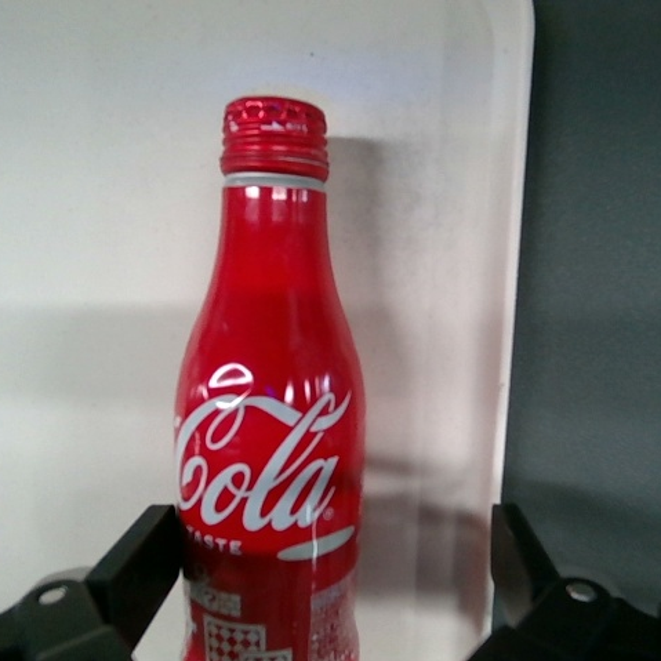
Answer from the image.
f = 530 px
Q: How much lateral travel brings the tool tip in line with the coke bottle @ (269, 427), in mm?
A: Approximately 12 mm left.
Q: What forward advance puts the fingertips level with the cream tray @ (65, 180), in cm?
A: Around 4.7 cm forward.
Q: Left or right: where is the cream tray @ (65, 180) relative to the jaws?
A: Easy: left.
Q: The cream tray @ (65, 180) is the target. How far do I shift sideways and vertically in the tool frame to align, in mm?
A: Move the gripper 97 mm left and 103 mm up.
